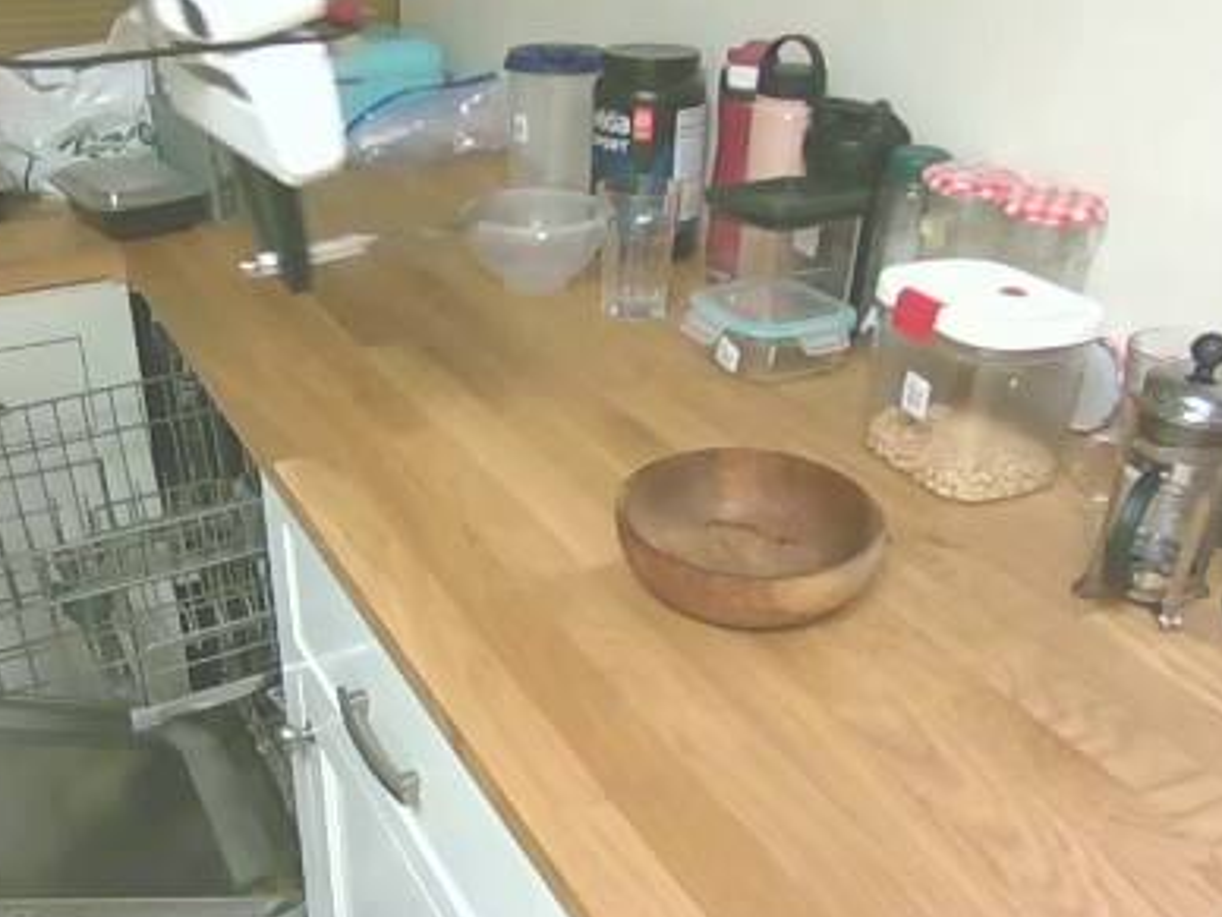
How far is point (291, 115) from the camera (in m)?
0.678
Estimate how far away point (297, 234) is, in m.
0.804
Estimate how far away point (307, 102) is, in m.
0.680
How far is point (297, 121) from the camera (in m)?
0.681
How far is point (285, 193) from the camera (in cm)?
78.1
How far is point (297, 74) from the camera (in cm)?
67.2
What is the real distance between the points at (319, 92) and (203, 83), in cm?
11.5
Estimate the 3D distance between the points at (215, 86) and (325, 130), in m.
0.094
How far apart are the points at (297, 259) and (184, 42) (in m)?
0.155
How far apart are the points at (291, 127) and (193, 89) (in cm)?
13.6
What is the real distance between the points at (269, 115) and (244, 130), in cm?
5.8
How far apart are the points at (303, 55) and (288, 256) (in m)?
0.165
